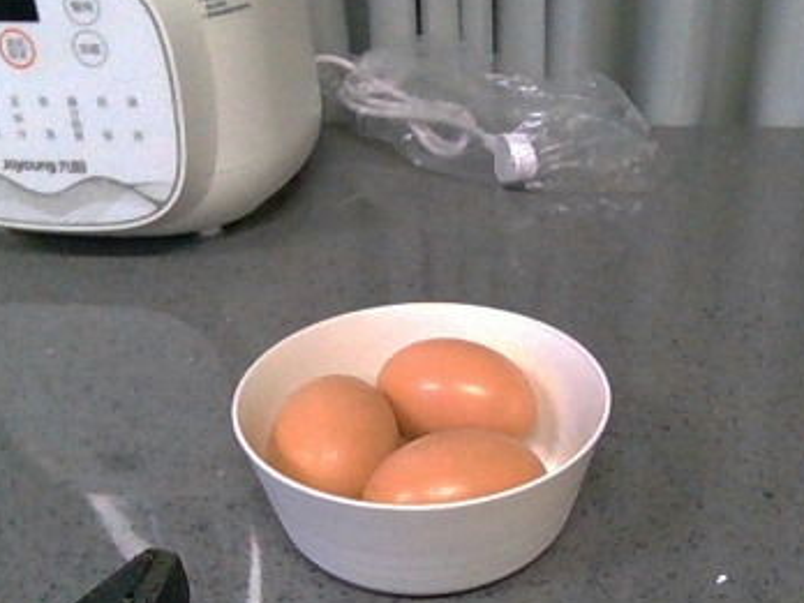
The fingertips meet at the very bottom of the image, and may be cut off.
### State whether the egg located at (444, 382) appears left or right of the gripper.
left

### Is the bowl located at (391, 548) left or right of the robot hand?
left

### With 10 cm more along my pointing direction, would I still be short of the egg located at (444, 382)?
yes

